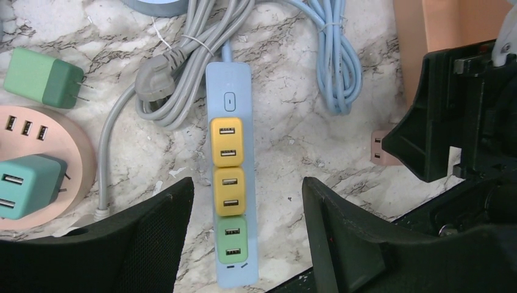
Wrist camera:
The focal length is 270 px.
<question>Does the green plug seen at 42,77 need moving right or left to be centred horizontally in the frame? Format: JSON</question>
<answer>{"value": "right"}</answer>
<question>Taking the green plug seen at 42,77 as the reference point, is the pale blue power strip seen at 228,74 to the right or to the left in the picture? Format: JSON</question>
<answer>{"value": "right"}</answer>
